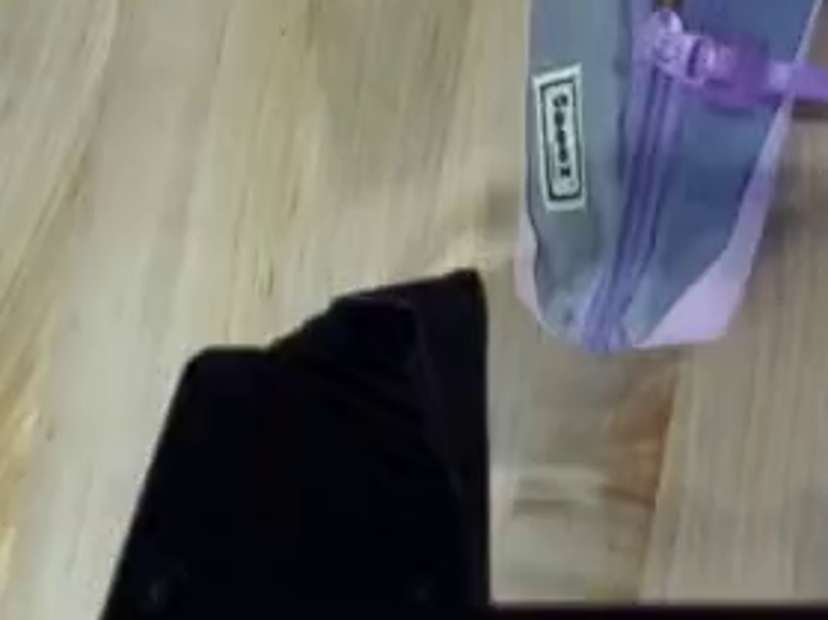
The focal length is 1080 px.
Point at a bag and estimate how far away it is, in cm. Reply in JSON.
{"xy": [672, 19], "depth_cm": 25.5}
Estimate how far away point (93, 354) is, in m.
0.401
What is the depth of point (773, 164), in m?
0.320
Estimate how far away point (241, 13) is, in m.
0.395
